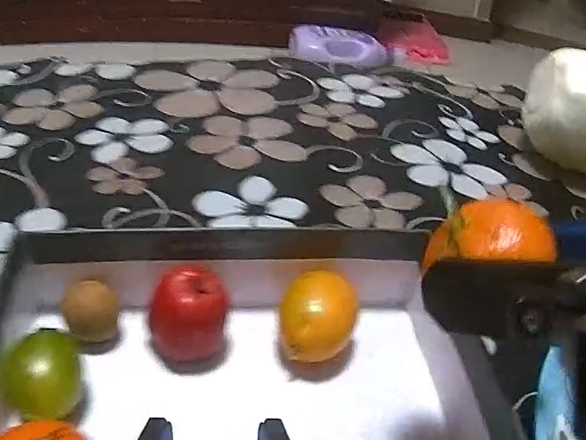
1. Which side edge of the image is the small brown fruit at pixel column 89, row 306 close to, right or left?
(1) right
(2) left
2
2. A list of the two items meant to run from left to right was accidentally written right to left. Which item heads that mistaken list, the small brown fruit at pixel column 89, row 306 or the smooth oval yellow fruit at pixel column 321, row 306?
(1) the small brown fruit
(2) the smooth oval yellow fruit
2
